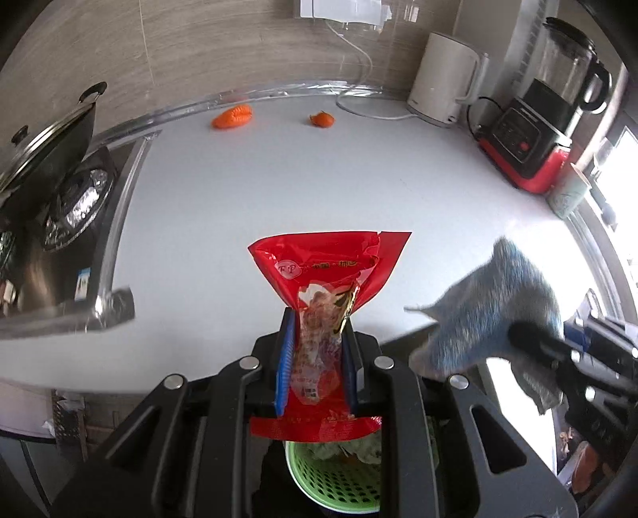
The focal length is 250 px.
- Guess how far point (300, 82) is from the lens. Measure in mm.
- The camera is 495mm from point (300, 82).
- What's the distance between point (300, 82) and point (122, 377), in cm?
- I get 67.4cm.
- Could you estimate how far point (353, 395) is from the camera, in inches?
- About 2.7in.
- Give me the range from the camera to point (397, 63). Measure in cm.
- Roughly 48.3cm.
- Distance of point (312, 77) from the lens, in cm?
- Looks like 49.0cm.
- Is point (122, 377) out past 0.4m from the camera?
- No
